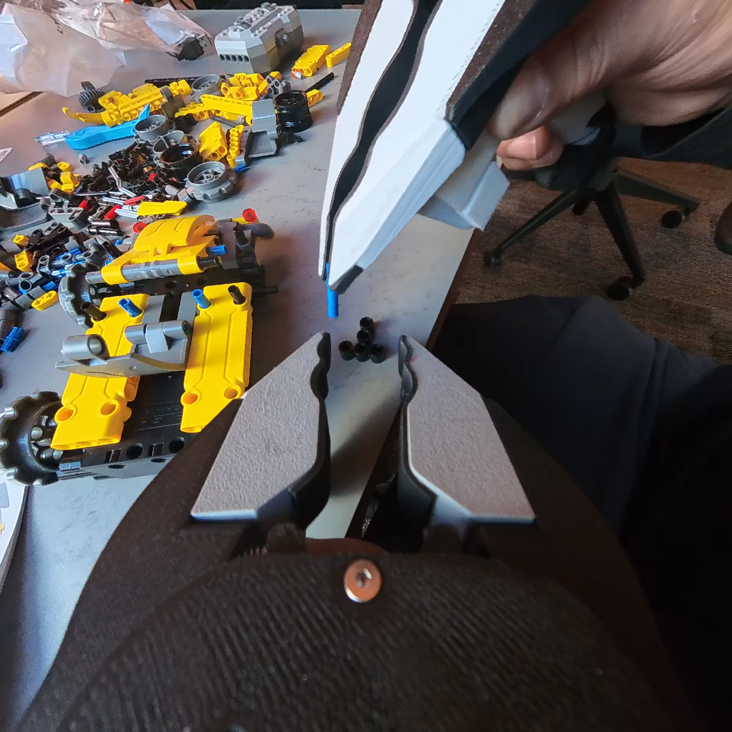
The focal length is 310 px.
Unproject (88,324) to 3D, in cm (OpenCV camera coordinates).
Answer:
(-14.8, -2.2, 16.4)

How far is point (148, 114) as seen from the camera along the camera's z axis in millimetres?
299

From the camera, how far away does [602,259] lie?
1006 millimetres

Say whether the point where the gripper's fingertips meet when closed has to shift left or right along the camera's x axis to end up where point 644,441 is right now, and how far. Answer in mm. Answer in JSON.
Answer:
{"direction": "right", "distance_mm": 190}

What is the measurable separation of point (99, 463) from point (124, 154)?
298 mm

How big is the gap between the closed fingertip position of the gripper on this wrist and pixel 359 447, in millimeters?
53

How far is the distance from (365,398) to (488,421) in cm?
7.4

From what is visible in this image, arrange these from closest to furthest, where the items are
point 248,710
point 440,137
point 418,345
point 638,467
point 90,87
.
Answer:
point 248,710, point 440,137, point 418,345, point 638,467, point 90,87

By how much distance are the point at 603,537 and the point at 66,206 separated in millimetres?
383

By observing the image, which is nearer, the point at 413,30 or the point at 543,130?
the point at 413,30

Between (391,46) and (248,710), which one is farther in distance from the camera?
(391,46)

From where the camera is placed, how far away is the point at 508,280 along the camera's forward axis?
1.010 m

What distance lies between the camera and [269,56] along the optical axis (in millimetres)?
325

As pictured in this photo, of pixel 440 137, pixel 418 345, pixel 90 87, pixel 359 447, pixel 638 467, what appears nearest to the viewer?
pixel 440 137

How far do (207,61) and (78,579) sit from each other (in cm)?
53.8

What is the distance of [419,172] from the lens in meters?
0.094

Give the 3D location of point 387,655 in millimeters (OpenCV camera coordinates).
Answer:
(3, 40, 42)

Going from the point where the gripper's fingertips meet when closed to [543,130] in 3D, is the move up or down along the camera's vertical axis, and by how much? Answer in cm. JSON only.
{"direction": "up", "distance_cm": 8.5}

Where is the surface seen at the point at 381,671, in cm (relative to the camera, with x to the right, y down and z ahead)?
(0.2, 4.1, 4.1)

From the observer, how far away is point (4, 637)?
11.9cm

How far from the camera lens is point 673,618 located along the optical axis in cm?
13.6

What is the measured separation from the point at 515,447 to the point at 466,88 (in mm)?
93

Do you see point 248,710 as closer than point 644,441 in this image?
Yes

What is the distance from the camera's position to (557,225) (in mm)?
1094

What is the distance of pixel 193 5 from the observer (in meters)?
0.555

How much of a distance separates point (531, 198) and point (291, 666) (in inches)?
57.28

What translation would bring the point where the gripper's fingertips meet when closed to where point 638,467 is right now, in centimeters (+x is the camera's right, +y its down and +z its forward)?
(17.9, 8.1, 5.0)
